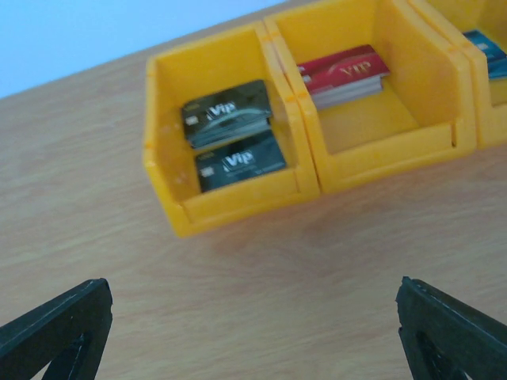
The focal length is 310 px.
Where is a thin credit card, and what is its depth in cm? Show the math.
Position in the image: (254, 156)
Endpoints: (198, 175), (279, 148)
Span in pixels = sqrt((279 - 198)^2 + (175 - 148)^2) = 85 px
Real span: about 8.4 cm
Depth = focal length * real span / span in pixels = 310 * 8.4 / 85 = 30.6 cm
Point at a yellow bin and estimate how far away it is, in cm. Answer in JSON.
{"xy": [437, 108], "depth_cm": 24.7}
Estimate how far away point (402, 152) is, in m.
0.230
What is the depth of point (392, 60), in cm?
29.8
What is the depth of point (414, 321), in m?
0.083
